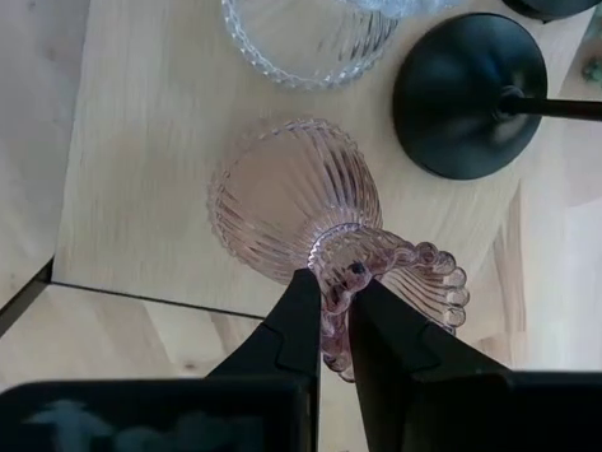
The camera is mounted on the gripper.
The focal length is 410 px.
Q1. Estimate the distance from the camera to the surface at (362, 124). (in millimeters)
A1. Estimated at 178 mm.

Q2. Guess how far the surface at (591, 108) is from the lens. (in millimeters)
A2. About 106 mm from the camera.

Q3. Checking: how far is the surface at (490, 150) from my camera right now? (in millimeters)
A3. 176 mm or so.

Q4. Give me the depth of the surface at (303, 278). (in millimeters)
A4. That's 99 mm.

